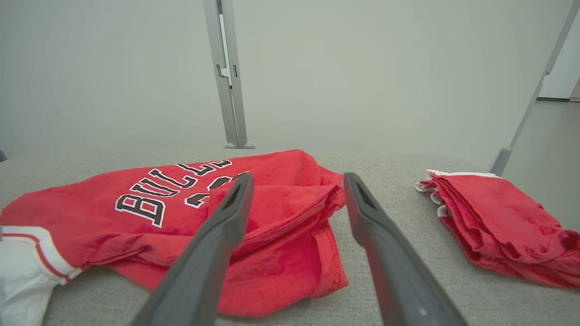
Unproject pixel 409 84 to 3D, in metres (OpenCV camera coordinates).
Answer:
(0.374, -0.245, 0.686)

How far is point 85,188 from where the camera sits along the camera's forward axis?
0.267 m

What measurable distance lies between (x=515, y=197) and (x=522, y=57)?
25.46 inches

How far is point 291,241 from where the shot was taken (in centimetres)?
19.8

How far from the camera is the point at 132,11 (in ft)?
2.040

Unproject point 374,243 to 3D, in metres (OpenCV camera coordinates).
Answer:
(0.028, 0.027, 0.074)

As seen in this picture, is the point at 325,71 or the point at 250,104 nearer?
the point at 325,71

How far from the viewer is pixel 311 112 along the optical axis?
746mm

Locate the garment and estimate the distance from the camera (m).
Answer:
[149,213], 0.240 m

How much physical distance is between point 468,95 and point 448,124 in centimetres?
10.3

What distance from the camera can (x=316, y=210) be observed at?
0.656 ft

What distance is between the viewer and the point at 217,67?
0.691 m

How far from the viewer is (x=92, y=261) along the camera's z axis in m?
0.197

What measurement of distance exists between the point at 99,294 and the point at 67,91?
89.4 cm

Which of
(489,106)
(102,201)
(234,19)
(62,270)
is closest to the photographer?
(62,270)

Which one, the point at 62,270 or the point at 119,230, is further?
the point at 119,230

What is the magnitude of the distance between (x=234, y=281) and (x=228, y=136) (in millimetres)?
671

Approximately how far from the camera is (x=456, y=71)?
0.661 metres
